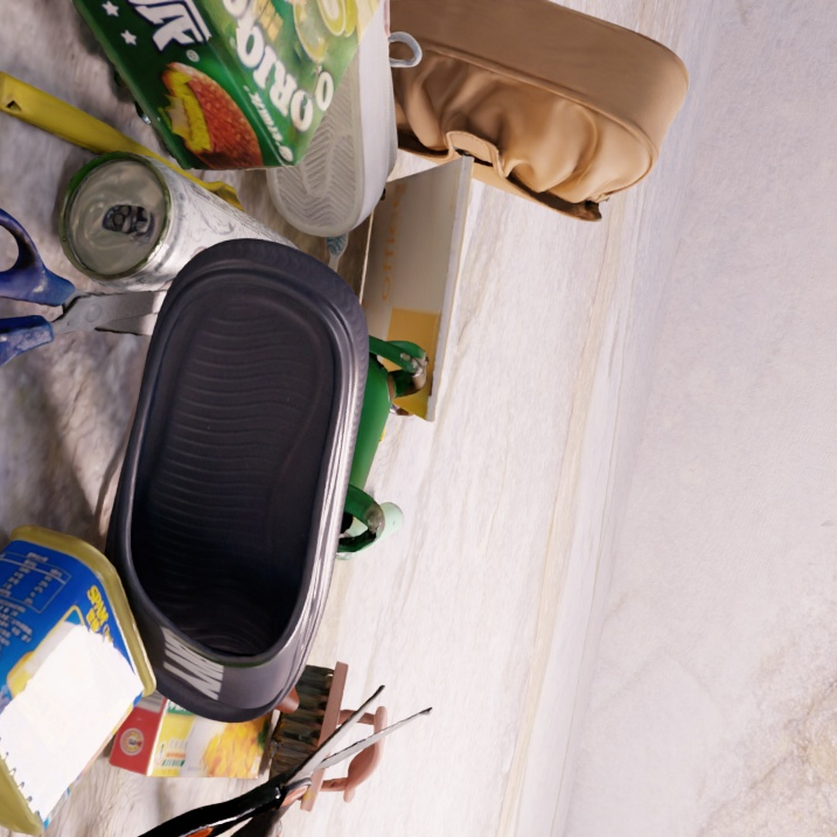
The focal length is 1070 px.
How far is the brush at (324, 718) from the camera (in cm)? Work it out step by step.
Edge pixels: (311, 665), (311, 810)
Physical span parallel to the image plane ≈ 9.8 cm
Span in pixels = 810 - 665 = 145 px
Distance from the camera = focal length × physical span / span in pixels = 1070 × 9.8 / 145 = 72.3 cm
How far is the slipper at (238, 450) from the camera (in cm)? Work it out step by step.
Edge pixels: (284, 245), (192, 712)
Physical span parallel to the image plane ≈ 20.6 cm
Span in pixels = √((284 - 192)² + (712 - 245)²) = 476 px
Distance from the camera = focal length × physical span / span in pixels = 1070 × 20.6 / 476 = 46.3 cm
